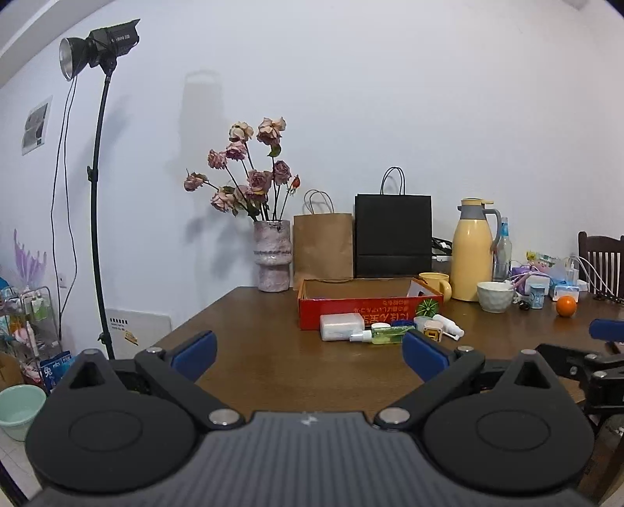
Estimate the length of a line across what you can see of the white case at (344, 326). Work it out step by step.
Actual span ≈ 8.9 cm
Opposite edges: (319, 327), (364, 326)
Span in the image = √((364 - 319)² + (327 - 326)²) = 45 px
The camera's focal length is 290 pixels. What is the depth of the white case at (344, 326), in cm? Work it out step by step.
Depth = focal length × actual span / span in the image = 290 × 8.9 / 45 = 57.4 cm
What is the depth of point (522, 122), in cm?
90.0
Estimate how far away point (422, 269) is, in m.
0.91
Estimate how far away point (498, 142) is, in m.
0.93
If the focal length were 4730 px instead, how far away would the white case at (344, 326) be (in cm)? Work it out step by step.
Depth = focal length × actual span / span in the image = 4730 × 8.9 / 45 = 935.5 cm
